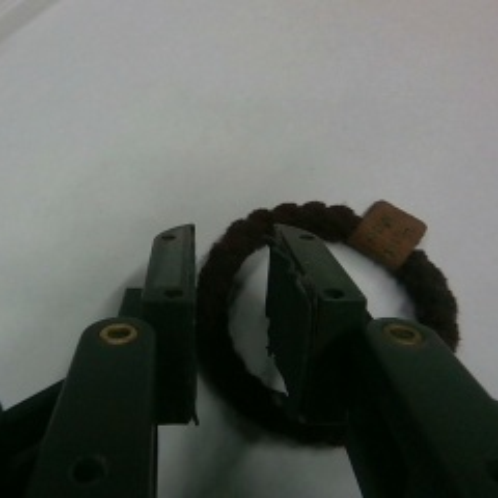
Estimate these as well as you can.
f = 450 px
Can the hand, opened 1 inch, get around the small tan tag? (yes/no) yes
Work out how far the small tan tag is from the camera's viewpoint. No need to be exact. 4 inches
